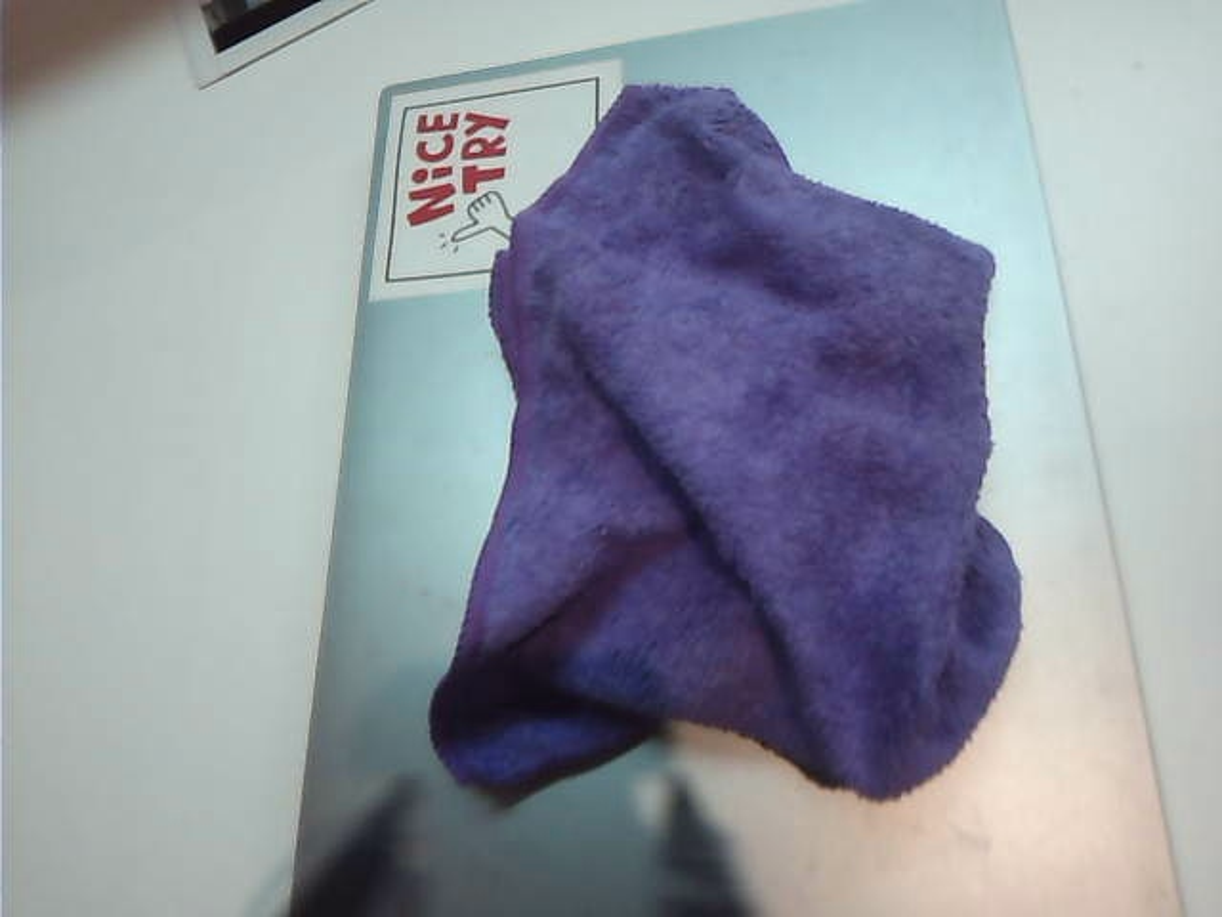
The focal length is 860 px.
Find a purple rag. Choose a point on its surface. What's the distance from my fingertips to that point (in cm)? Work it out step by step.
Where the fingertips would meet: pixel (542, 808), depth: about 9.5 cm
Purple rag: pixel (739, 543), depth: about 19.2 cm
Ahead = object depth - fingertip depth = 19.2 - 9.5 = 9.7 cm
Right of the fingertips: about 3.4 cm
Down from the fingertips: about -2.0 cm
Straight-line distance = sqrt(ahead^2 + right^2 + down^2) = sqrt(9.7^2 + 3.4^2 + (-2.0)^2) = 10.5 cm
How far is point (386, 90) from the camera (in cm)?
34.4
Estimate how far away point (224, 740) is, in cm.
28.4
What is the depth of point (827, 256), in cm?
23.6
